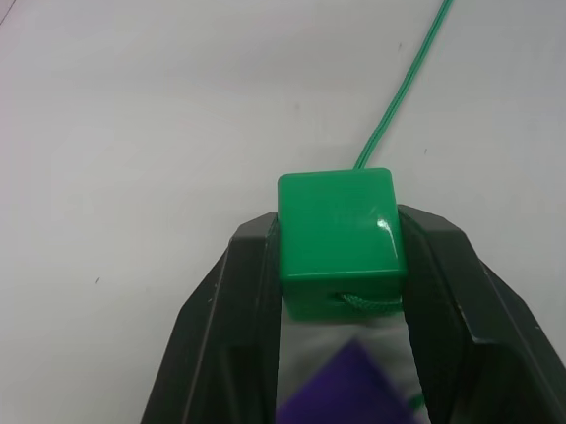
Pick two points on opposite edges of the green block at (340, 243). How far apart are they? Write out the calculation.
True size ≈ 3.8 cm
Edges: (336, 171), (346, 321)
Size in pixels = √((346 − 336)² + (321 − 171)²) = 150 px
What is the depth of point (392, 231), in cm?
8.5
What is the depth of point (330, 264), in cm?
8.1
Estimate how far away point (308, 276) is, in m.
0.081
